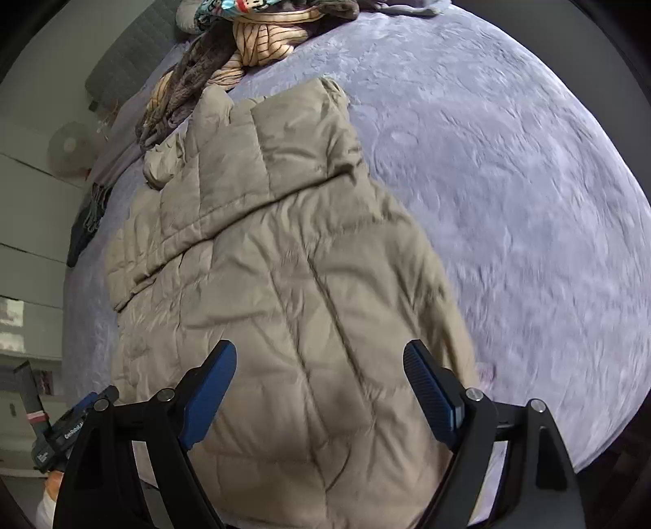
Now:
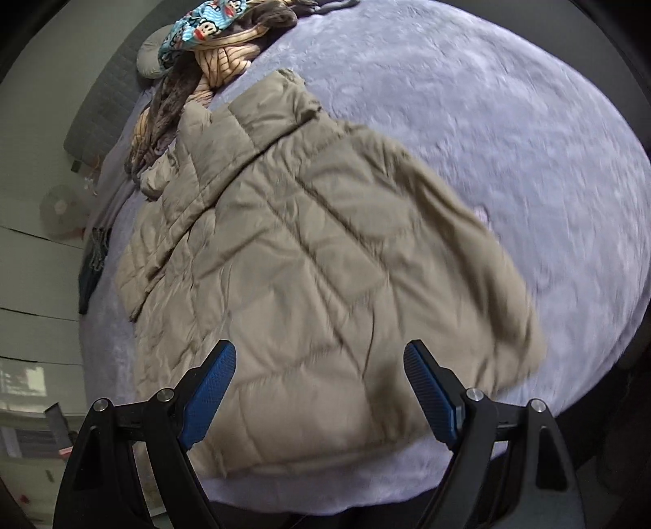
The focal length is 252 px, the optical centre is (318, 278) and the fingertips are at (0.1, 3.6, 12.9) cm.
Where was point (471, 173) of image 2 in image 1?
[500, 323]
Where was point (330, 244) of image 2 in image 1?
[328, 369]
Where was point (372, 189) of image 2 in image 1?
[390, 317]
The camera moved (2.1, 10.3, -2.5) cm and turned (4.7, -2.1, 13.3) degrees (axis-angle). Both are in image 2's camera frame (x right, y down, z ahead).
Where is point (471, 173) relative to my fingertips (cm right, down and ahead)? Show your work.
Match in image 1: (500, 323)
Lens distortion: too large to triangulate
Estimated depth: about 17.3 cm
Right of the camera: about 13.2 cm
Down from the camera: about -9.0 cm
From the fingertips = (right, down, depth) - fingertips = (13.2, -9.0, 17.3) - (0.1, 3.6, 12.9) = (13.1, -12.6, 4.4) cm
Between the fingers? no
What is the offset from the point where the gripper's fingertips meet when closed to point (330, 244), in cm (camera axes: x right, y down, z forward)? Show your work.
Match in image 1: (328, 369)
Lens distortion: small
Corrected for the turn = (328, 369) rotated by (-4.7, 2.1, -13.3) degrees = (362, 387)
Disparity in y = 387 - 244 = 143 px
Pixels from centre = 387 - 278 = 109 px
Depth = (focal length * move down - pixels from centre * move ahead) / disparity = (252 * 10.3 - 109 * (-2.5)) / 143 = (2595.6 - (-272.5)) / 143 = 2868.1 / 143 = 20.1 cm
Right of the camera = (x - centre x) * depth / focal length = (330 - 318) * 20.1 / 252 = 1.0 cm
Down from the camera = (y - centre y) * depth / focal length = (244 - 278) * 20.1 / 252 = -2.7 cm
From the fingertips = (right, down, depth) - fingertips = (1.0, -2.7, 20.1) - (0.1, 3.6, 12.9) = (0.9, -6.3, 7.2) cm
Between the fingers? no
